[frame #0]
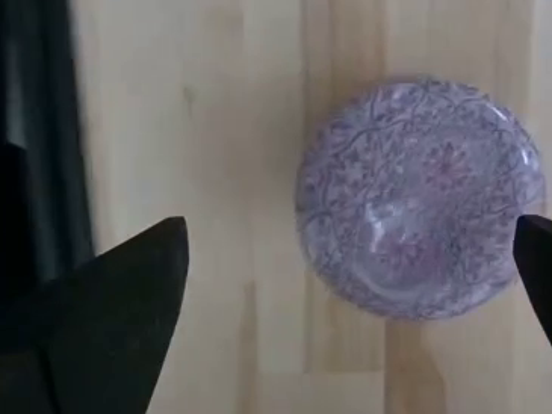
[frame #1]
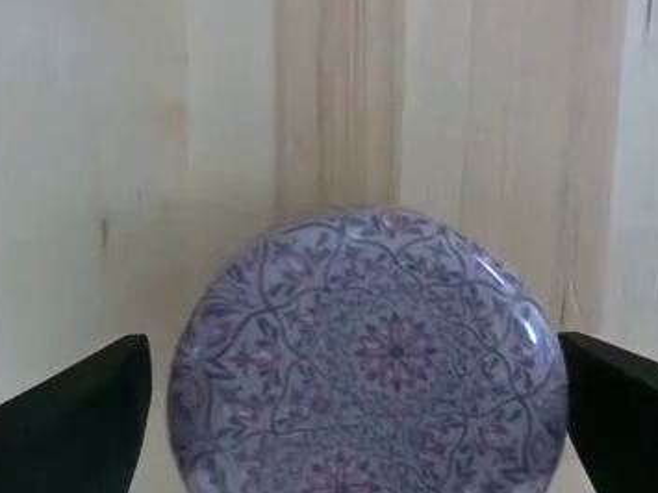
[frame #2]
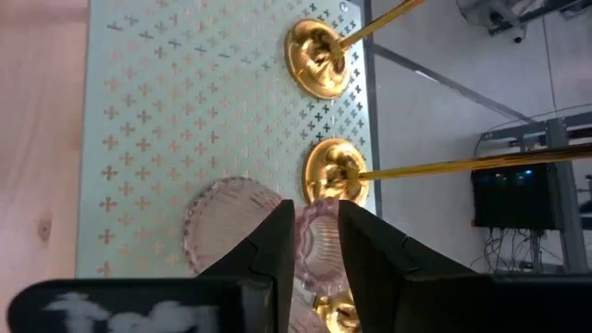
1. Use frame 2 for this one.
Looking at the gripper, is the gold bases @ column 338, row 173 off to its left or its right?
right
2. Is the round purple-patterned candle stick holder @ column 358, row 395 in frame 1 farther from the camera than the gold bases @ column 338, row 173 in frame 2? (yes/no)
no
